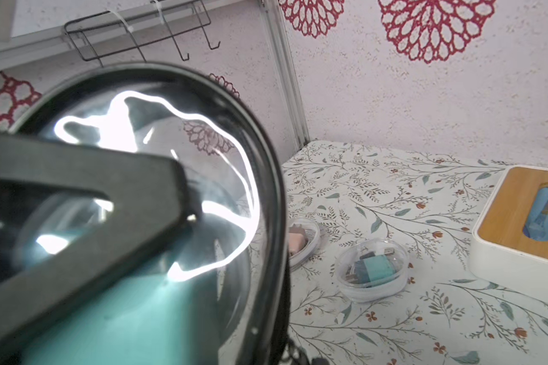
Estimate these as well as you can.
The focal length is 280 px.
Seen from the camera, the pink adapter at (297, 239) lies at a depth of 473 mm.
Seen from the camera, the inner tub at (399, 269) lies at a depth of 376 mm.
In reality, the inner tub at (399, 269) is 106 mm wide.
